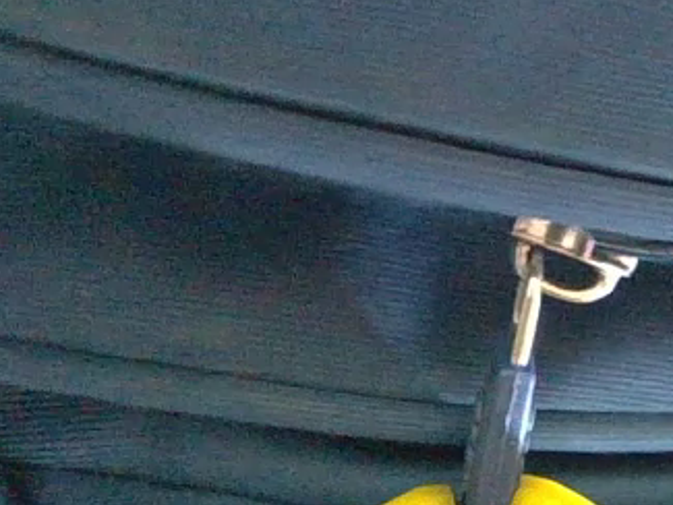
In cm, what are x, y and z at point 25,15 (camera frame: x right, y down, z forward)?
(-2.6, -2.0, 7.4)

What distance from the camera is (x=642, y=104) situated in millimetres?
72

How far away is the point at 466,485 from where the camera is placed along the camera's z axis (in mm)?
86

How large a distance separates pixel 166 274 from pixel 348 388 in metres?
0.02

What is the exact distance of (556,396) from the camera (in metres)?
0.09

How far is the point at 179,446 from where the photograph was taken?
0.11 meters

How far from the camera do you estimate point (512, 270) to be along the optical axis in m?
0.09

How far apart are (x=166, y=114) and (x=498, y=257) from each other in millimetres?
39

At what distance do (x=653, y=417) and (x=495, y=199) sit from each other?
39 mm

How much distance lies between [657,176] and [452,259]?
0.03 m

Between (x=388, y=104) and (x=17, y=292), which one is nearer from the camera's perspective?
(x=388, y=104)

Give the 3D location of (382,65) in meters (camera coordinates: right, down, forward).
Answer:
(0.004, -0.017, 0.073)

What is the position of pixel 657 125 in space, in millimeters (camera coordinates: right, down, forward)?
(30, -12, 72)

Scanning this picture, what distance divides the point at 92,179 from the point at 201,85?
0.02 m

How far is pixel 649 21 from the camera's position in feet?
0.23

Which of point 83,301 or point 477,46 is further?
point 83,301

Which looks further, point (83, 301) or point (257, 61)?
point (83, 301)

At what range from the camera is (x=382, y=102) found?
0.07m

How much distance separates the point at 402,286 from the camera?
9.4cm

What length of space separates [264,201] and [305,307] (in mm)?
13

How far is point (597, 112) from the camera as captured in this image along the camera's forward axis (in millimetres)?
72
